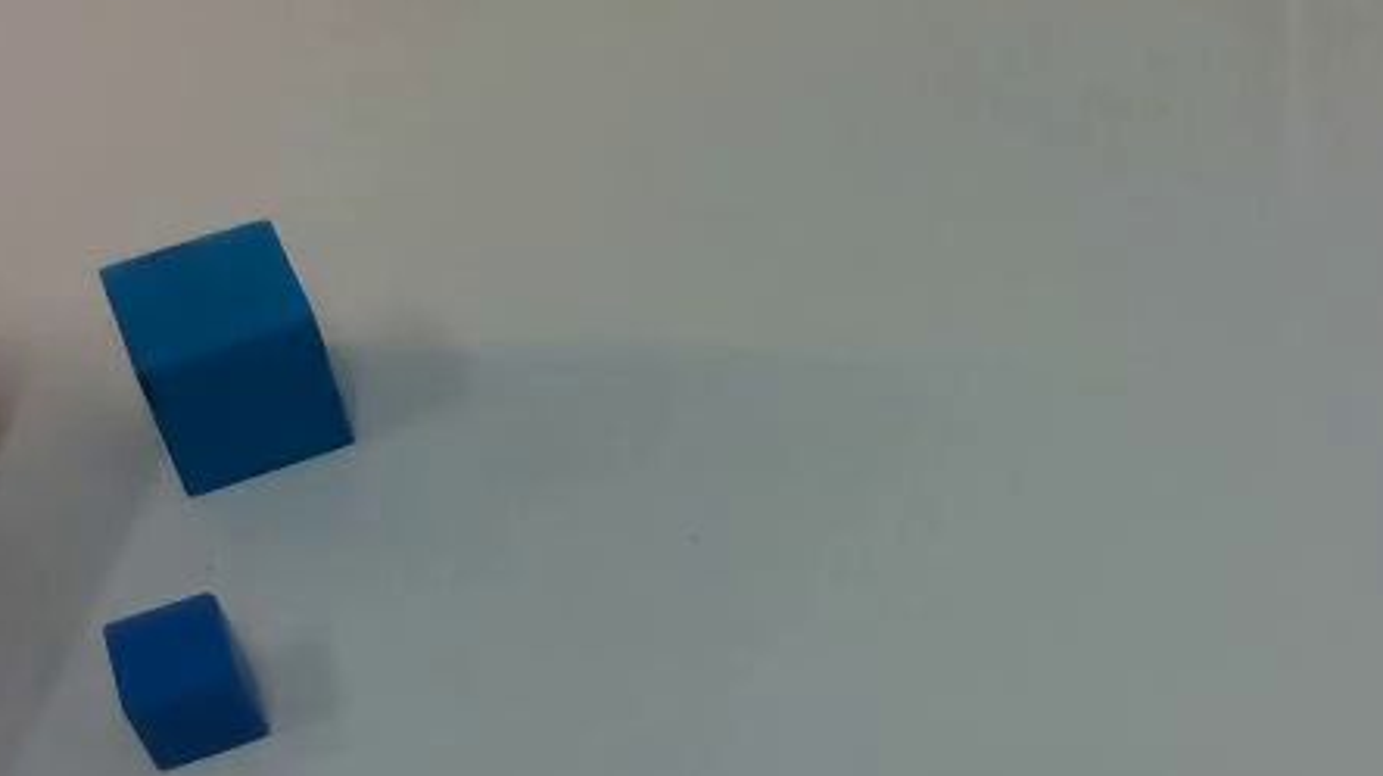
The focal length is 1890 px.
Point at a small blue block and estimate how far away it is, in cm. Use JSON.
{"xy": [188, 696], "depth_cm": 46.8}
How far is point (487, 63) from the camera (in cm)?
67.8
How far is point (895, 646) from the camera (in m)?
0.499
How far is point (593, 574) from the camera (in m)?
0.520
